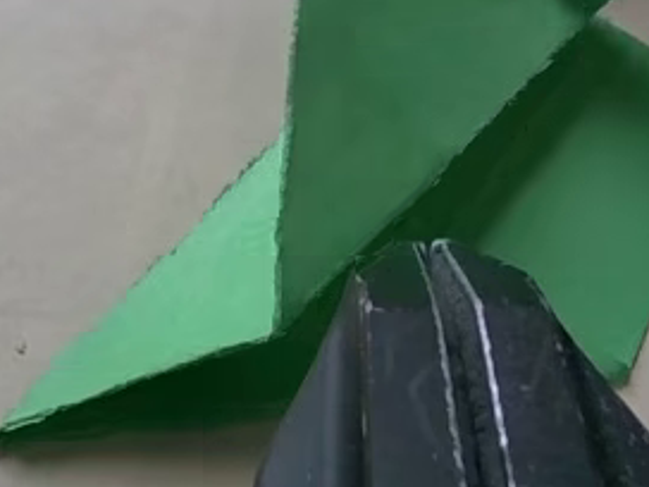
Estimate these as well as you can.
Of point 454,387 and point 48,206, the more distant from the viewpoint is point 48,206.
Between point 580,469 and point 149,421, the one that lies farther from the camera is point 149,421.
In this image, the depth of point 144,70 is roughly 17.2 centimeters.
Point 77,452 is at a depth of 13.0 centimeters.
The straight-line distance between point 144,70 and point 454,387 is 11.8 centimeters.
Going straight from point 48,206 to point 77,452 covers 4.1 centimeters.
Point 406,15 has a depth from the camera of 14.2 centimeters.
The vector from point 580,469 to point 406,15 has a length of 9.3 centimeters.
